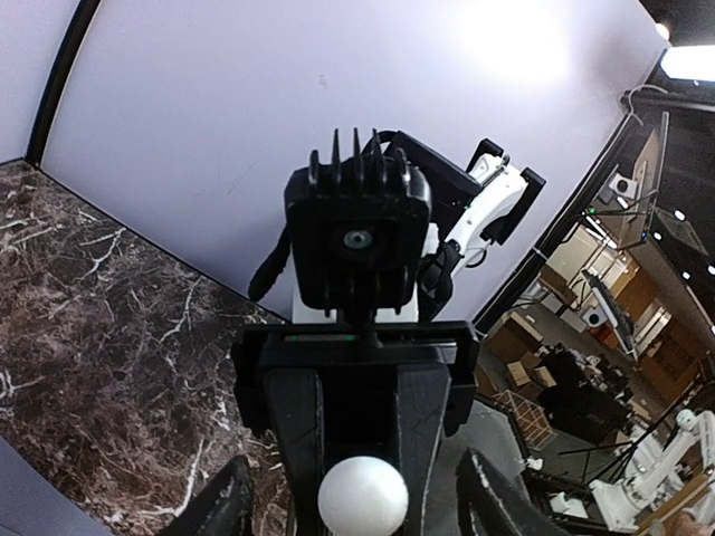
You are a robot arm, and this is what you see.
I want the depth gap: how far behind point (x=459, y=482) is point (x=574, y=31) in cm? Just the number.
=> 44.7
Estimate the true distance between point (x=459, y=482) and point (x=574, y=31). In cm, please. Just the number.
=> 76.3
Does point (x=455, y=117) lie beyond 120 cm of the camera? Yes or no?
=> no
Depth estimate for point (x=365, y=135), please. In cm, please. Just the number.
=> 62.4
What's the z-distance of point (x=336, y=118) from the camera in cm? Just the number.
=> 61.3
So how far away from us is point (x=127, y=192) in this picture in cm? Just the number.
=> 67.0
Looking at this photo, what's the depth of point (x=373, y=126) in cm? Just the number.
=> 61.8
